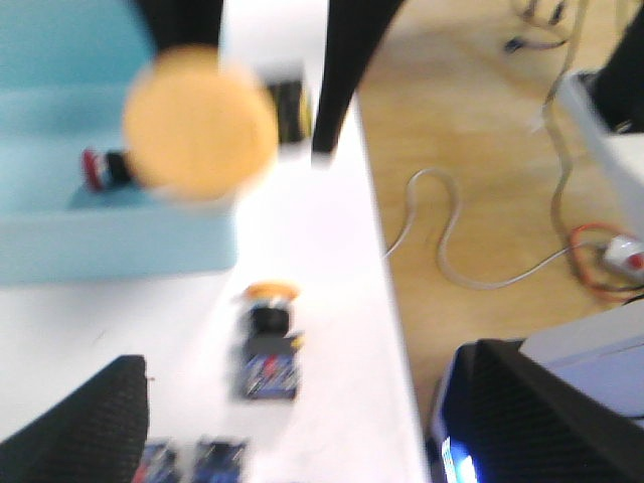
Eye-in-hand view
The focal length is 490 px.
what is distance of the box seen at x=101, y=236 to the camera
about 12.3 in
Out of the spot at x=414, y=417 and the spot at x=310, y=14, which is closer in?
the spot at x=414, y=417
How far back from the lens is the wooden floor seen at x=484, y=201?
about 52.0 in
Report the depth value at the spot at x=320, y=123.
about 6.8 in
